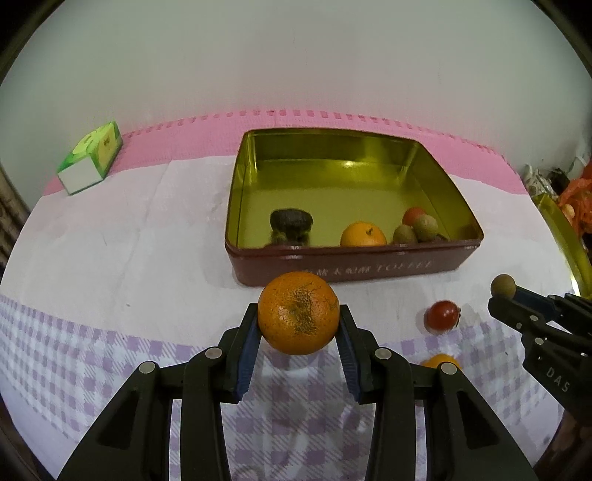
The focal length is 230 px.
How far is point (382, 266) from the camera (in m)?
0.172
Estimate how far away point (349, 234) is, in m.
0.181
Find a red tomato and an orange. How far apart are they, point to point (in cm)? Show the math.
Red tomato: pixel (443, 316), depth ≈ 15.1 cm
Orange: pixel (299, 306), depth ≈ 9.7 cm
Difference across the image ≈ 12.1 cm
Depth difference = 15.1 − 9.7 = 5.4 cm
Distance = √(difference across the image² + depth difference²) = √(12.1² + 5.4²) = 13.3 cm
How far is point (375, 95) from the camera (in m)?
0.344
